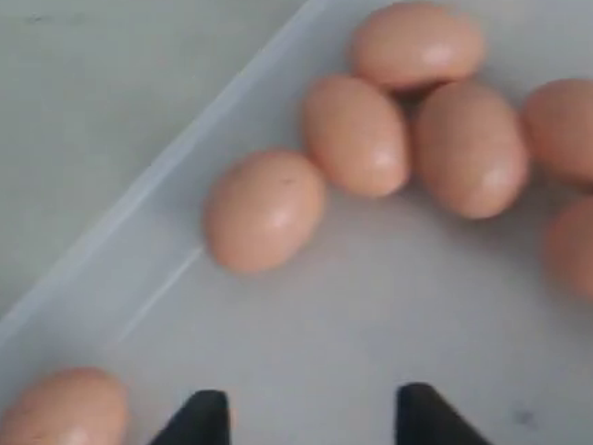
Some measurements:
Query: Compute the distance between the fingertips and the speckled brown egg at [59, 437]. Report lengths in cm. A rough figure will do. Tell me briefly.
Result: Distance is 15 centimetres.
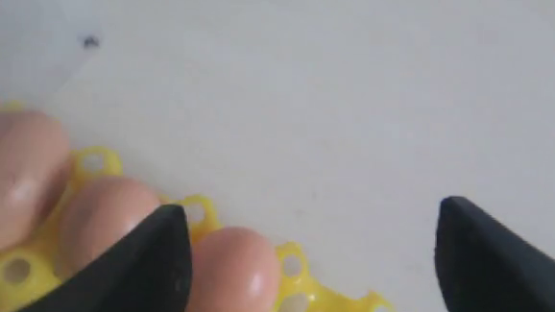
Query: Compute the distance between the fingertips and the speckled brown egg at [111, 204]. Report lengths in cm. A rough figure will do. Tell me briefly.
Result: Distance is 9 centimetres.
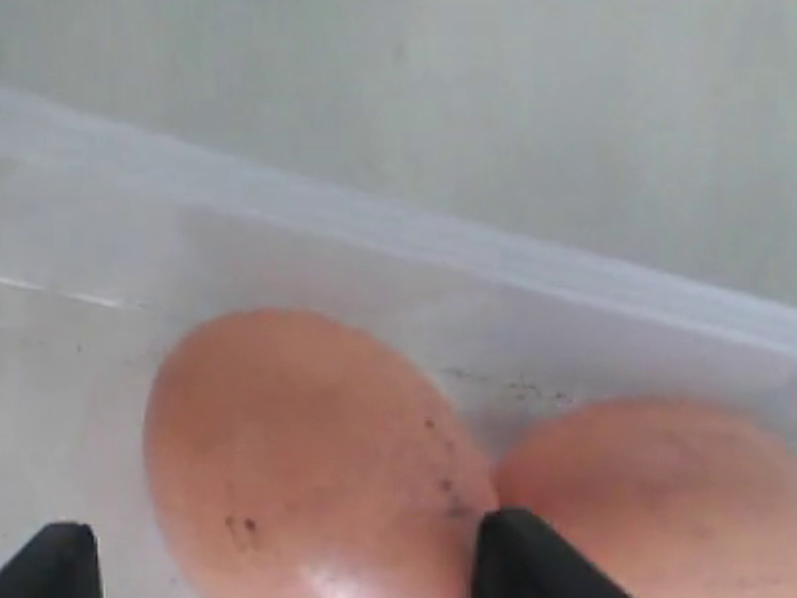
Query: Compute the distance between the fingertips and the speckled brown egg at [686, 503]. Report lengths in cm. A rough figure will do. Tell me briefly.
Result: Distance is 6 centimetres.
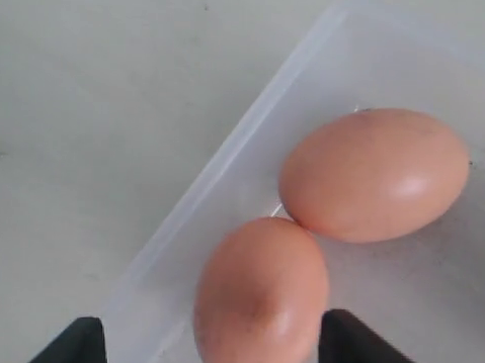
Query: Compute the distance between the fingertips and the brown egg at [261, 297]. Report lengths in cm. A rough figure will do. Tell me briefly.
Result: Distance is 3 centimetres.
